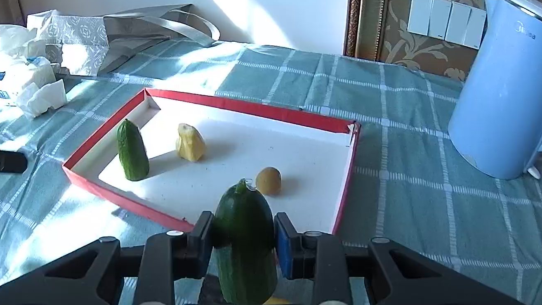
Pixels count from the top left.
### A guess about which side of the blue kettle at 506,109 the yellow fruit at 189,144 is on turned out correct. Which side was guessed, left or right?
Left

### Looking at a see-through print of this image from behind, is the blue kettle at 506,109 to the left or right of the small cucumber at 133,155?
Left

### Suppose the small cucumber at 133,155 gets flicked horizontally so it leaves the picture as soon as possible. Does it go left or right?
Left

